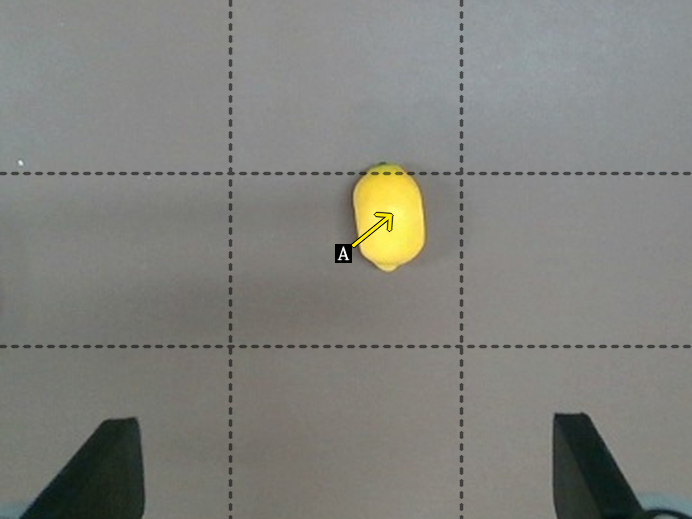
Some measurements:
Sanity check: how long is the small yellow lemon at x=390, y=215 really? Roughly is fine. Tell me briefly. 0.09 m end to end.
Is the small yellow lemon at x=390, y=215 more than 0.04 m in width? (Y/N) Y
